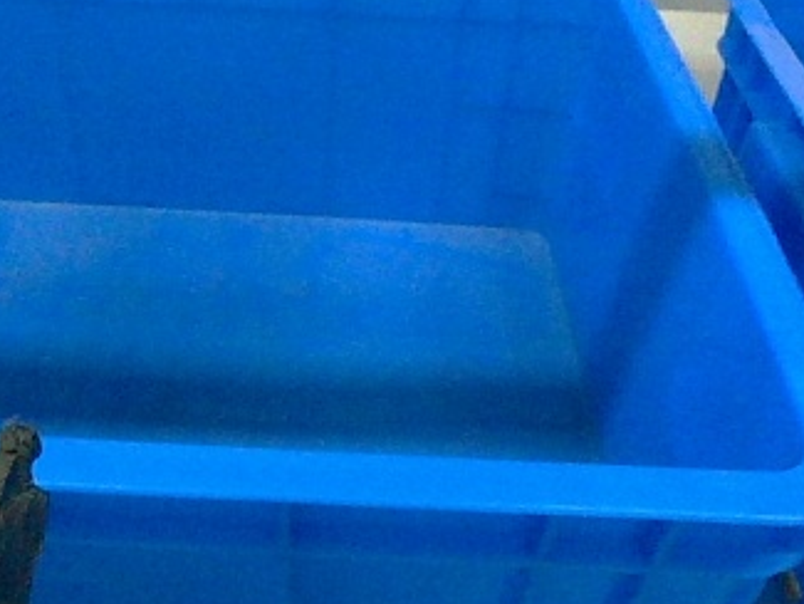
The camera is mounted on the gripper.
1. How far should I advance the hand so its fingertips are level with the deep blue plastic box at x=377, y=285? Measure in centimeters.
The deep blue plastic box at x=377, y=285: 37.3 centimeters.
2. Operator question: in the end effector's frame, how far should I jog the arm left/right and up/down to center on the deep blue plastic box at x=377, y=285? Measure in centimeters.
Go 0.5 centimeters left and 20.1 centimeters down.
